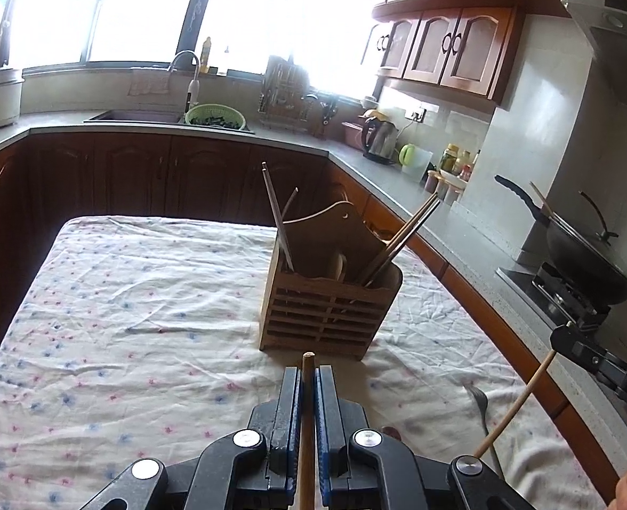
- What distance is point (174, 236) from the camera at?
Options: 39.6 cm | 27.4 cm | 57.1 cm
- 57.1 cm
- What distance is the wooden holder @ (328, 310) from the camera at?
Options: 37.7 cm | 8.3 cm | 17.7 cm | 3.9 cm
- 37.7 cm
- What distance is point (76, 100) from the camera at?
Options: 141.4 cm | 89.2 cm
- 141.4 cm
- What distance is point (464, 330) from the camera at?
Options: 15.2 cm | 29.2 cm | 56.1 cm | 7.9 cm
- 56.1 cm
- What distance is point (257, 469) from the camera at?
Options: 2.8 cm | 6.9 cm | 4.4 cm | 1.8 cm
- 6.9 cm
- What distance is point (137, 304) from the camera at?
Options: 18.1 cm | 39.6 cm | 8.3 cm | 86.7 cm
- 39.6 cm
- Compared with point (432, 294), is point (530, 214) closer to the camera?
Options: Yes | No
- No
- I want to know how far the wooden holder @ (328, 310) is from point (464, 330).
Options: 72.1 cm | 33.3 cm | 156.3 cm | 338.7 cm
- 33.3 cm
